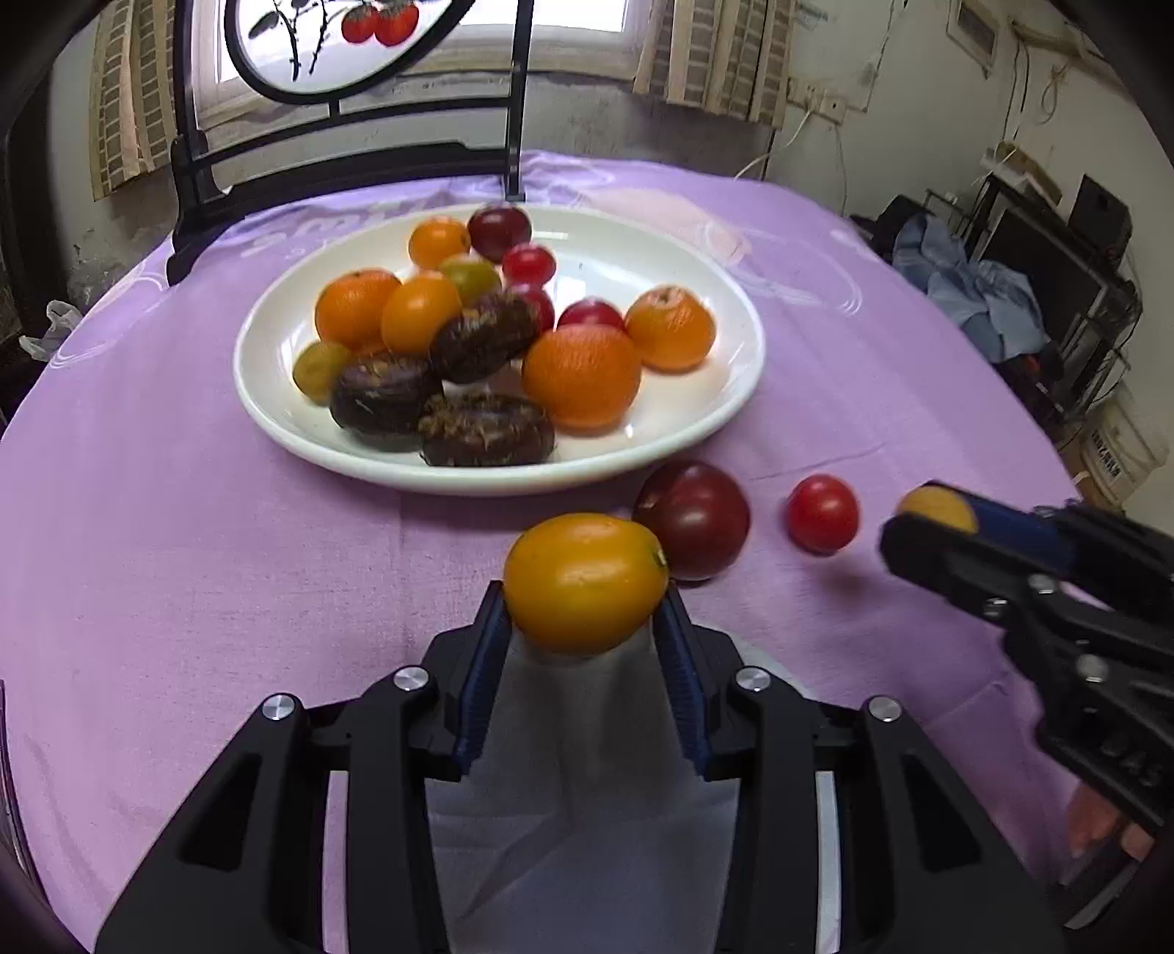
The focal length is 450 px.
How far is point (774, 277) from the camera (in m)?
0.30
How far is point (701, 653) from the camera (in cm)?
8.8
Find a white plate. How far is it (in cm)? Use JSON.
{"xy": [646, 456], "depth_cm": 13.2}
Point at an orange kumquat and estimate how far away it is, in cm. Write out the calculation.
Pixel: (585, 581)
Opposite edges: (503, 584), (668, 584)
Span in pixels = 668 - 503 = 165 px
True span ~ 4.1 cm
Depth = focal length * true span / span in pixels = 450 * 4.1 / 165 = 11.2 cm
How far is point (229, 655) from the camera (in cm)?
10.9
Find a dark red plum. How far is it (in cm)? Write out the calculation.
Pixel: (694, 519)
Opposite edges: (661, 467), (730, 565)
Span in pixels = sqrt((730 - 661)**2 + (565 - 467)**2) = 120 px
True span ~ 3.8 cm
Depth = focal length * true span / span in pixels = 450 * 3.8 / 120 = 14.2 cm
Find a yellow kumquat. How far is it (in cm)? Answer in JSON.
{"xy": [938, 507], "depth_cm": 9.7}
